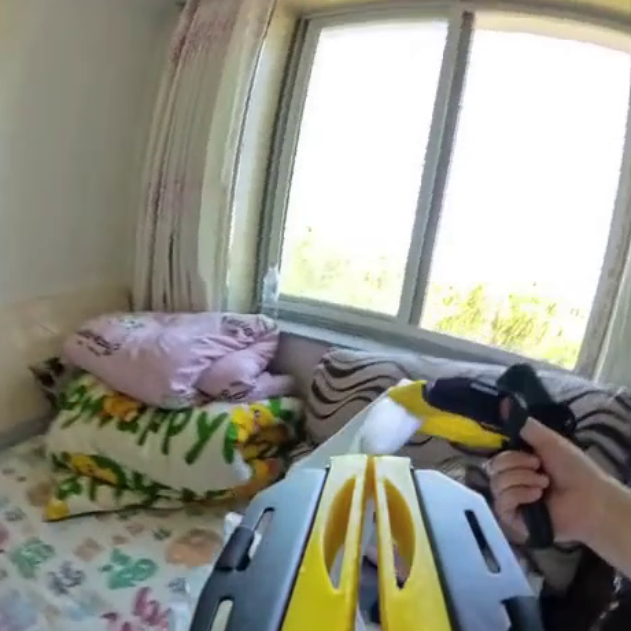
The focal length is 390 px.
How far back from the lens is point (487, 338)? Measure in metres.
1.230 m

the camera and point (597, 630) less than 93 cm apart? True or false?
true

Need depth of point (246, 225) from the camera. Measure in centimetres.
156.7 cm

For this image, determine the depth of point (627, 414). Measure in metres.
0.686 m

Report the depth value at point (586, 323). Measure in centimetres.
101.7 cm

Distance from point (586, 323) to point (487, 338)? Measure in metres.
0.334 m

